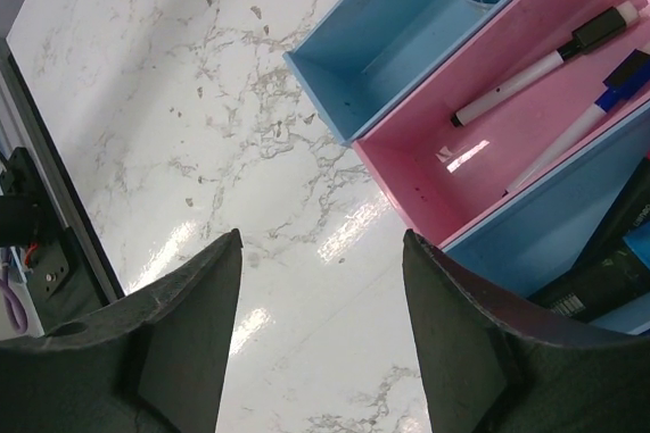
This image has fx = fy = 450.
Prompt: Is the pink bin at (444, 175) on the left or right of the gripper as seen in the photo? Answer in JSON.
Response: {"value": "right"}

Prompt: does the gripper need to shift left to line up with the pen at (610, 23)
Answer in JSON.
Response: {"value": false}

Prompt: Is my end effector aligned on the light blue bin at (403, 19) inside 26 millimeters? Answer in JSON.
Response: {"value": false}

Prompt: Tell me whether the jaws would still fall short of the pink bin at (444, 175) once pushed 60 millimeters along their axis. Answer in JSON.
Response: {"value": true}

